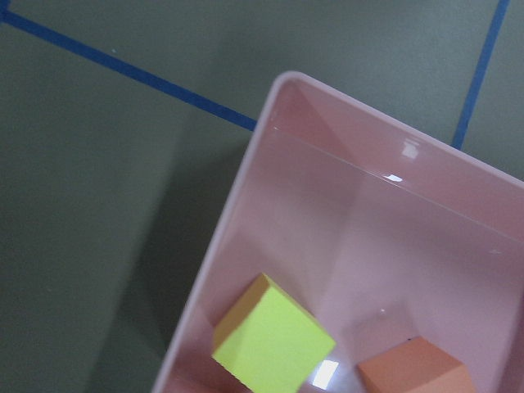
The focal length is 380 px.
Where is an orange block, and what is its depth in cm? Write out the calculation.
Location: (413, 368)
Edge pixels: (358, 365), (464, 365)
Apparent span = 464 - 358 = 106 px
True span ≈ 8.4 cm
Distance = focal length · true span / apparent span = 380 · 8.4 / 106 = 30.1 cm
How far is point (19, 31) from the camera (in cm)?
30.8
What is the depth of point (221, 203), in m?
0.32
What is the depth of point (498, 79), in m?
0.35
